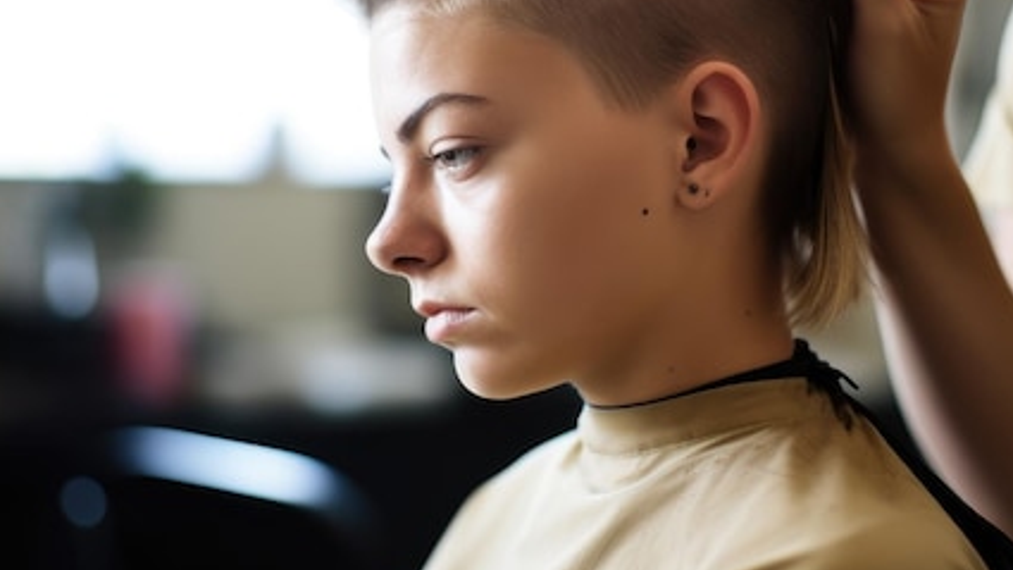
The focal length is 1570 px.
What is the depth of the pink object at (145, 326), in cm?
358.8
